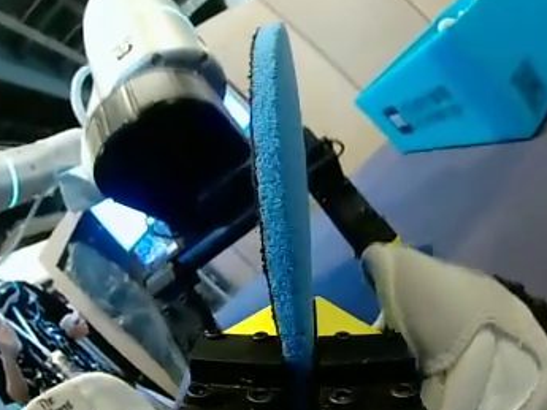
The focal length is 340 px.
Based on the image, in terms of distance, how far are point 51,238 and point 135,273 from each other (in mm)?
859

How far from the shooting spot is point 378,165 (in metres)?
0.694

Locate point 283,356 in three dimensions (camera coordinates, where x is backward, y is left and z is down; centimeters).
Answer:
(-8.0, -0.2, 3.9)

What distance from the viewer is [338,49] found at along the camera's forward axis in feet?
6.642

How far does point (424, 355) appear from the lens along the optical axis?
0.269 ft

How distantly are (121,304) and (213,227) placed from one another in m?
2.513

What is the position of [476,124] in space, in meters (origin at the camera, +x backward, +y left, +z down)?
(-0.325, -0.233, -0.090)

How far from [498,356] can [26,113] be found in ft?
18.794

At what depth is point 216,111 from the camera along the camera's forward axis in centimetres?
14.1

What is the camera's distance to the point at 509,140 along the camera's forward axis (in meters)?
0.292

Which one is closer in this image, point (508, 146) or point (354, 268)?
point (508, 146)

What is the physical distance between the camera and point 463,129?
13.99 inches

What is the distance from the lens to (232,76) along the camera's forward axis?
1844 mm

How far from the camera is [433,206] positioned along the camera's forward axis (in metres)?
0.355

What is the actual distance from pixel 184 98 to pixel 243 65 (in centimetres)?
192.1

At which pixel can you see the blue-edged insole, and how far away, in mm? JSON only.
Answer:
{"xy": [283, 184], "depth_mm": 73}

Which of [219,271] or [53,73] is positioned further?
[53,73]

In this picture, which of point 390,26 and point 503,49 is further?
point 390,26
